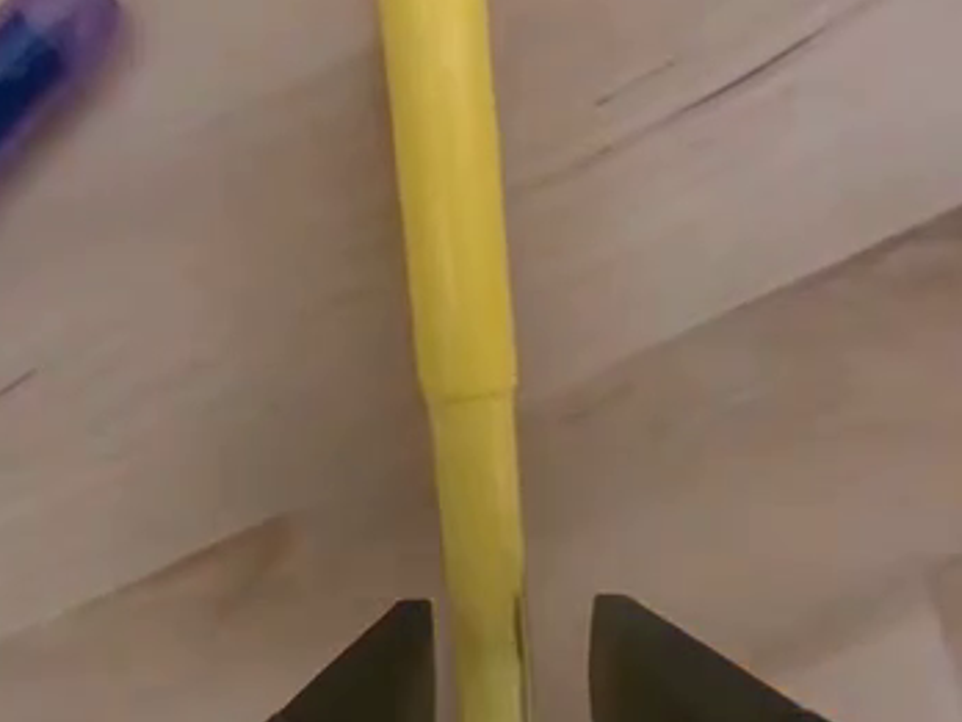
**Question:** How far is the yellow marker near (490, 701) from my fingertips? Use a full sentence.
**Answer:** The distance separating the yellow marker near (490, 701) from the fingertips is 11 mm.

